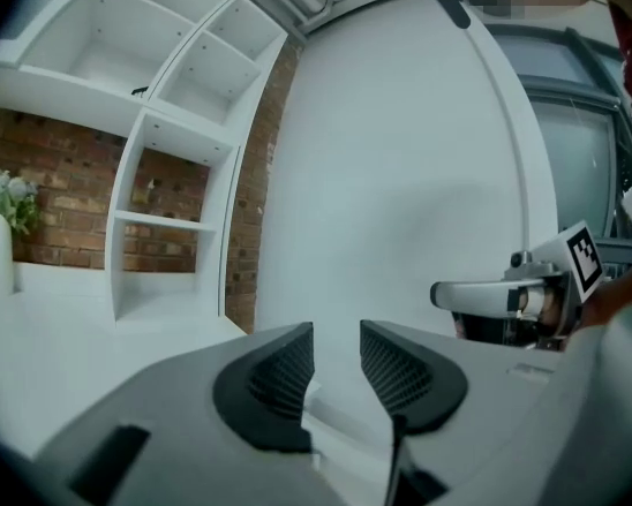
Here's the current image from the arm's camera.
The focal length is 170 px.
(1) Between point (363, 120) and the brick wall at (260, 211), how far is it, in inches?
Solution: Around 25.7 in, point to point.
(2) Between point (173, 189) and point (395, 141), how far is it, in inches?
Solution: Around 32.8 in, point to point.
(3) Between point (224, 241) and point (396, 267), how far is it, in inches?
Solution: Around 20.0 in, point to point.
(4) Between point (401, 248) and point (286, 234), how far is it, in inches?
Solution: Around 19.7 in, point to point.
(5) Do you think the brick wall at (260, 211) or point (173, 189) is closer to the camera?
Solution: Looks like point (173, 189).
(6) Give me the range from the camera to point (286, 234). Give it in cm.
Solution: Somewhere near 78.6 cm.
